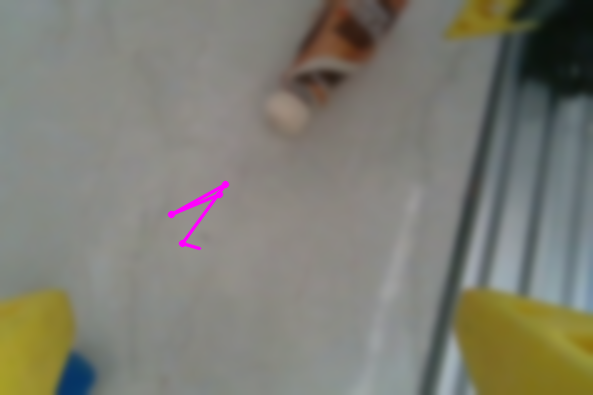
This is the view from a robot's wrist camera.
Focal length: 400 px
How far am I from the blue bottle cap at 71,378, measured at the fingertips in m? 0.168 m
